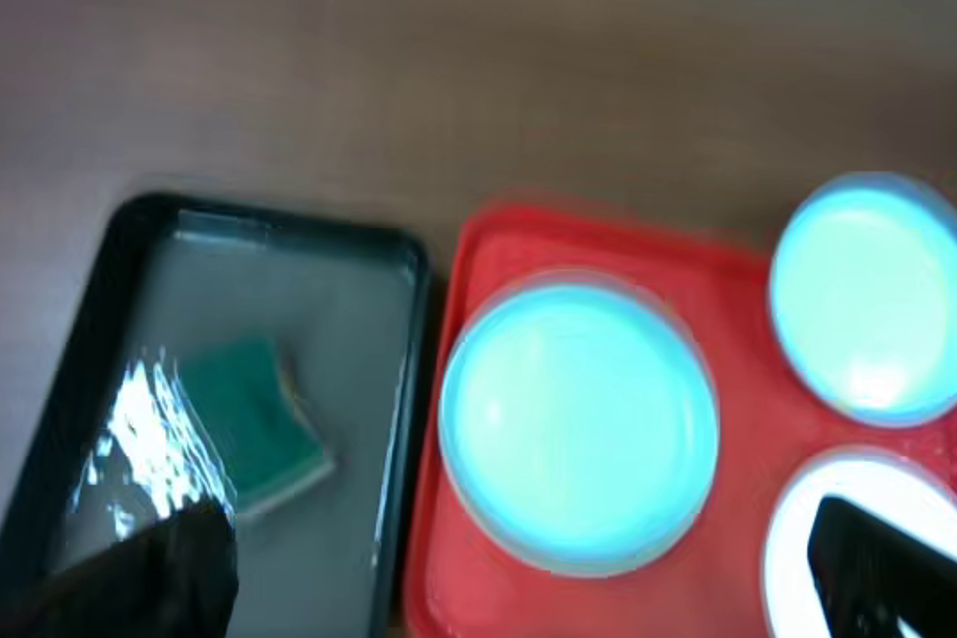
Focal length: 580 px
Input: Measured horizontally, which side edge of the photo is a longer distance from the sponge: left or right?
Output: right
Input: If you read the photo like a line of English text, does the sponge come before or after the middle?
Output: before
